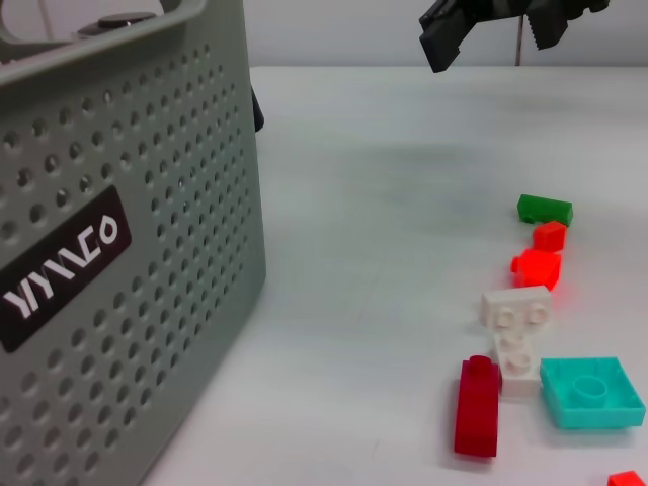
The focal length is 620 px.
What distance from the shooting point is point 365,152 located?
540mm

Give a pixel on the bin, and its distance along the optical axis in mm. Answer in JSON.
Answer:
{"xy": [111, 254], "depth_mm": 194}

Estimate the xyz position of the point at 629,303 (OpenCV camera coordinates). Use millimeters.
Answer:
(160, 29, 321)

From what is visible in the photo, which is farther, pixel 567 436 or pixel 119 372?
pixel 567 436

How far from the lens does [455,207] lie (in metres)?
0.433

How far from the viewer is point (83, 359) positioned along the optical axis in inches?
7.31

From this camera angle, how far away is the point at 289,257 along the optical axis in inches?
15.13

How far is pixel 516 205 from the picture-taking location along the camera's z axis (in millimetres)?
430

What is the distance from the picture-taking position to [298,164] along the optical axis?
526 millimetres

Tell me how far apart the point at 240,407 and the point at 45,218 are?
0.445ft

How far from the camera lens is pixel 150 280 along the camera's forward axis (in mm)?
216

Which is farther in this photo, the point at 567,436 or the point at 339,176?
the point at 339,176

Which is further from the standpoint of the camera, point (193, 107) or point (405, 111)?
point (405, 111)

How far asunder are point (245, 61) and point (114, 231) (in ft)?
0.413

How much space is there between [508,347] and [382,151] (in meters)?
0.293

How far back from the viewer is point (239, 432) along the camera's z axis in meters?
0.258

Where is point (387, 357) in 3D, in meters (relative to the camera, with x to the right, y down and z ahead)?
(0.033, 0.053, 0.294)

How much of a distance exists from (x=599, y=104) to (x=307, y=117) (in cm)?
29.0
